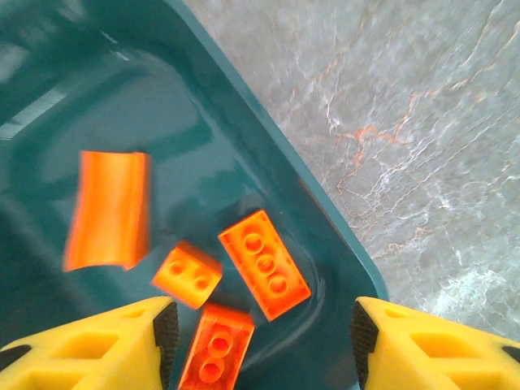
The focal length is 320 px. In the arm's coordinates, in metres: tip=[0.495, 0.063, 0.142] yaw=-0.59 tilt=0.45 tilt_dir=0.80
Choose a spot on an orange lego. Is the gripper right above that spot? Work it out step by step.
Orange lego: pixel (257, 251)
Where the gripper would land: (249, 246)
Gap right in the picture: about 0.004 m
Gap up in the picture: about -0.003 m
Picture right, in the arm's axes = (cos(yaw), sin(yaw)) = (cos(-0.59), sin(-0.59)) = (0.831, -0.556)
Picture up, in the arm's axes = (-sin(yaw), cos(yaw)) = (0.556, 0.831)
Move = gap right * picture right + gap up * picture up = 0.004 * (0.831, -0.556) + (-0.003) * (0.556, 0.831) = (0.002, -0.005) m
Target = tip + move = (0.495, 0.063) + (0.002, -0.005) = (0.497, 0.058) m
Length of the move = sqrt(0.002^2 + (-0.005)^2) = 0.005 m
Lined up (within 0.02 m)? 0.005 < 0.02, so yes
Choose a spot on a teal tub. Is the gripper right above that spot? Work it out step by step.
Teal tub: pixel (116, 76)
Where the gripper would land: (249, 246)
Gap right in the picture: about -0.082 m
Gap up in the picture: about 0.106 m
Picture right, in the arm's axes = (cos(yaw), sin(yaw)) = (cos(-0.59), sin(-0.59)) = (0.831, -0.556)
Picture up, in the arm's axes = (-sin(yaw), cos(yaw)) = (0.556, 0.831)
Move = gap right * picture right + gap up * picture up = -0.082 * (0.831, -0.556) + 0.106 * (0.556, 0.831) = (-0.009, 0.134) m
Target = tip + move = (0.495, 0.063) + (-0.009, 0.134) = (0.486, 0.197) m
Length of the move = sqrt((-0.009)^2 + 0.134^2) = 0.134 m
Lined up (within 0.02 m)? 0.134 >= 0.02, so no
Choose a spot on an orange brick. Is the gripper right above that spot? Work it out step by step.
Orange brick: pixel (188, 275)
Where the gripper would land: (249, 246)
Gap right in the picture: about -0.035 m
Gap up in the picture: about -0.013 m
Picture right, in the arm's axes = (cos(yaw), sin(yaw)) = (cos(-0.59), sin(-0.59)) = (0.831, -0.556)
Picture up, in the arm's axes = (-sin(yaw), cos(yaw)) = (0.556, 0.831)
Move = gap right * picture right + gap up * picture up = -0.035 * (0.831, -0.556) + (-0.013) * (0.556, 0.831) = (-0.036, 0.009) m
Target = tip + move = (0.495, 0.063) + (-0.036, 0.009) = (0.459, 0.072) m
Length of the move = sqrt((-0.036)^2 + 0.009^2) = 0.037 m
Lined up (within 0.02 m)? 0.037 >= 0.02, so no
